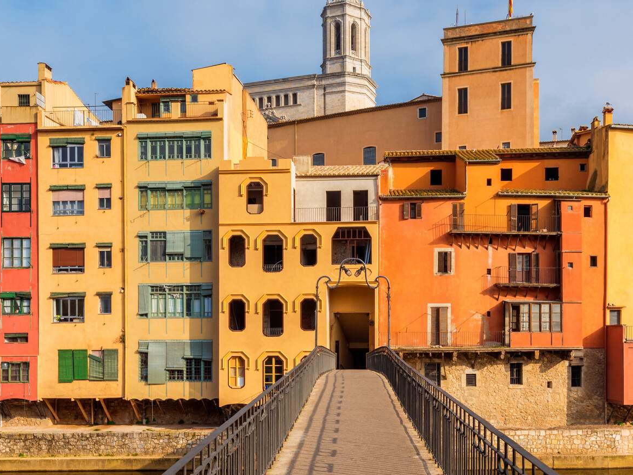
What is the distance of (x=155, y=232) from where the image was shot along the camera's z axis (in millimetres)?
37248

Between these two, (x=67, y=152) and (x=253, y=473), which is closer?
(x=253, y=473)

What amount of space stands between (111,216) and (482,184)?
21008 mm

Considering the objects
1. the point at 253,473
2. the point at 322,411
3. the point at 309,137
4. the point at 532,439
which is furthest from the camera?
the point at 309,137

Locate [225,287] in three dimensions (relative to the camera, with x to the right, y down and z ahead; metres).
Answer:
(-4.85, 2.64, 36.22)

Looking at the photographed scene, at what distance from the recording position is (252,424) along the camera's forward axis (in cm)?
902

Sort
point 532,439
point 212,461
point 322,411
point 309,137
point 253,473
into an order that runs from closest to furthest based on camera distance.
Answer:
point 212,461 → point 253,473 → point 322,411 → point 532,439 → point 309,137

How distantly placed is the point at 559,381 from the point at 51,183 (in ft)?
98.3

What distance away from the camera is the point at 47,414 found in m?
38.1

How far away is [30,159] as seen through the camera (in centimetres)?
3782

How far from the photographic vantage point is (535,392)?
119 ft

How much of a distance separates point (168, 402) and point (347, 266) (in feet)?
40.8

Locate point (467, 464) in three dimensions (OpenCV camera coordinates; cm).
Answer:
(201, 300, 881)

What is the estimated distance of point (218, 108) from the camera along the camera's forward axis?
37.7 meters

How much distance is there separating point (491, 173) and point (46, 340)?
87.4 feet

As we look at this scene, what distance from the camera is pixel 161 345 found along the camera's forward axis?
3698 centimetres

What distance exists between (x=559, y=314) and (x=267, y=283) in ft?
52.6

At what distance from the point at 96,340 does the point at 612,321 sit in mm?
28405

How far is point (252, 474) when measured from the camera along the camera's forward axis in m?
8.92

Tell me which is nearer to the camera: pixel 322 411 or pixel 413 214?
pixel 322 411

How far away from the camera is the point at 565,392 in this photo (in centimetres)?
3615

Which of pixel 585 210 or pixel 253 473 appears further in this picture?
pixel 585 210

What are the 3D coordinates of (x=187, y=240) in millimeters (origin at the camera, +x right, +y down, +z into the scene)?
(-7073, 171, 37260)
